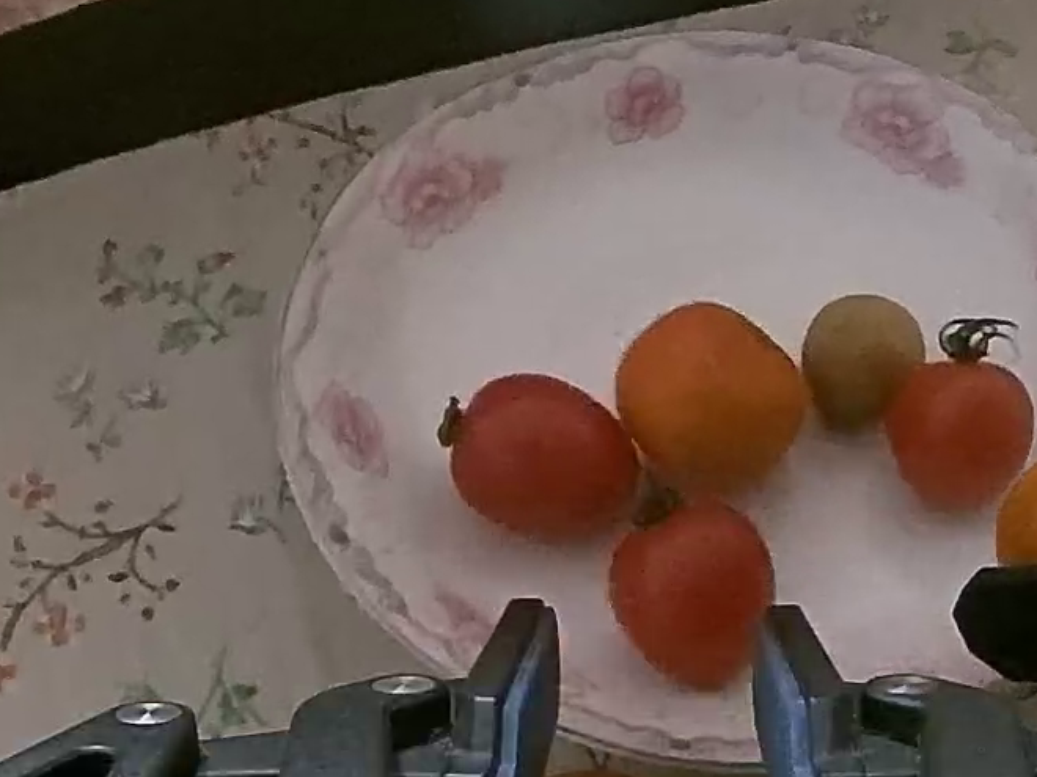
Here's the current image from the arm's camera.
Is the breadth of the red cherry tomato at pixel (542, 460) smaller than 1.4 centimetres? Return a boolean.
false
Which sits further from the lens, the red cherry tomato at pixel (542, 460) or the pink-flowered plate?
It would be the pink-flowered plate.
